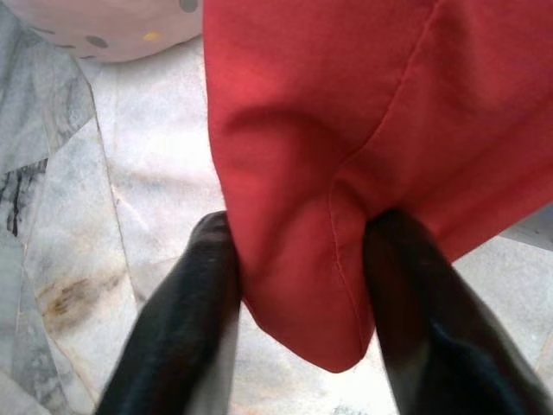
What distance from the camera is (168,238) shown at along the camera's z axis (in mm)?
735

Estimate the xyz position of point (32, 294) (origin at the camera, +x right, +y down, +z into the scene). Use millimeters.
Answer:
(-573, 208, 817)

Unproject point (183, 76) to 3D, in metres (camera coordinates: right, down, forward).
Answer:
(-0.196, -0.269, 0.732)

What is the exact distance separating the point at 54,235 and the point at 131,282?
229 millimetres

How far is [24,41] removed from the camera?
0.841 m

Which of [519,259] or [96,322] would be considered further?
[96,322]

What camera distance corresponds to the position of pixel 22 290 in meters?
0.823

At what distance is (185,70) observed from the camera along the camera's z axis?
0.731 meters

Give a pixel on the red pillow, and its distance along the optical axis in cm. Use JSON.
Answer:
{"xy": [363, 130], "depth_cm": 6.8}

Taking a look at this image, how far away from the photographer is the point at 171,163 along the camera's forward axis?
73.6cm

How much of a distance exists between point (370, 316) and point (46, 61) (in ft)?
3.272

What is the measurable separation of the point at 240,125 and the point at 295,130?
0.033ft

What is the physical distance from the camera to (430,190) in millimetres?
84

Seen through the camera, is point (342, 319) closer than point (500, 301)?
Yes

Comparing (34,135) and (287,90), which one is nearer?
(287,90)

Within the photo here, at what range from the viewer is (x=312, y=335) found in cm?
8.9

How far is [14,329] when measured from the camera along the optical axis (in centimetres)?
82.7

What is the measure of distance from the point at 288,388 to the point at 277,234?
682 mm
